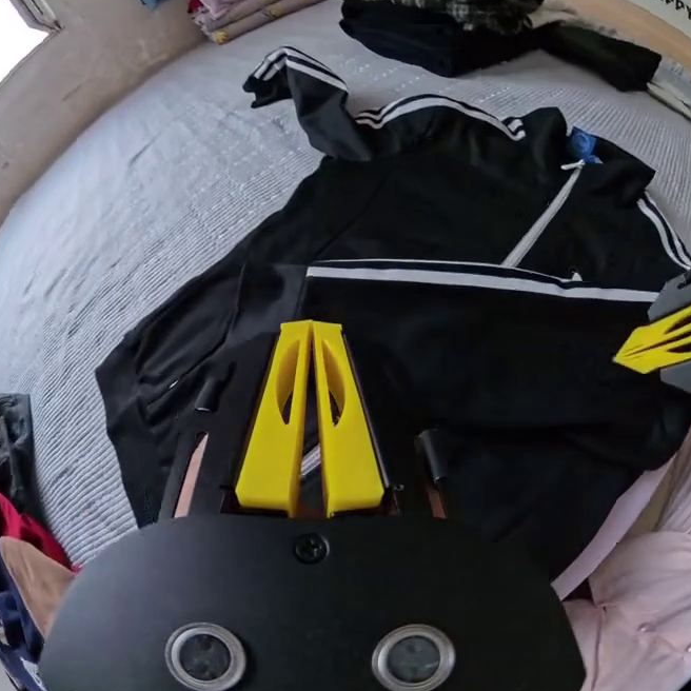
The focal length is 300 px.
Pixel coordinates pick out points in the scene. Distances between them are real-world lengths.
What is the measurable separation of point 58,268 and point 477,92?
1.036m

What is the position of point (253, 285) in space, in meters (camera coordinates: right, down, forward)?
(-0.101, -0.065, 0.310)

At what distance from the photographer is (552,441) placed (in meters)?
0.213

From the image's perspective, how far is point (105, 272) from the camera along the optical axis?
1.438 feet

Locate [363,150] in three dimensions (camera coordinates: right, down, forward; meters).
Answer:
(0.030, -0.268, 0.354)

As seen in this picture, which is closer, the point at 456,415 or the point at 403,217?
the point at 456,415

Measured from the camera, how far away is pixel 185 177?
0.479 m

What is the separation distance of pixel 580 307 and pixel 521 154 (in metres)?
0.233

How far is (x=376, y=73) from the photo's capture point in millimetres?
483

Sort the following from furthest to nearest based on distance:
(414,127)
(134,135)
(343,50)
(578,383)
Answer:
(134,135) → (343,50) → (414,127) → (578,383)

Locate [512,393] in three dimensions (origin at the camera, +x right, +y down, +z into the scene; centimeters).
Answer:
(14.0, 4.2, 22.7)

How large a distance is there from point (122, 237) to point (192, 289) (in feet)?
1.045

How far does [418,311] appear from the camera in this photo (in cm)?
26.0

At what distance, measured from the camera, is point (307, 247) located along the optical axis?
0.321m

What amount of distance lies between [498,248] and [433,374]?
15.7 cm

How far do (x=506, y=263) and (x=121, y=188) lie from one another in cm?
85.0

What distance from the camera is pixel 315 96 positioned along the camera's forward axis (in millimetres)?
391

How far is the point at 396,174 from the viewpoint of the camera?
339 mm

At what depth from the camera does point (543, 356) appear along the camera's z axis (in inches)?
9.12

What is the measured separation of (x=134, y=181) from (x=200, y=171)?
0.253 m

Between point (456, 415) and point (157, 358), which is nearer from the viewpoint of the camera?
point (456, 415)

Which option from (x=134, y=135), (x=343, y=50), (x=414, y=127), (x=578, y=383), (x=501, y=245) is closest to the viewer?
(x=578, y=383)

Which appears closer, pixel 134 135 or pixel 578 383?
pixel 578 383
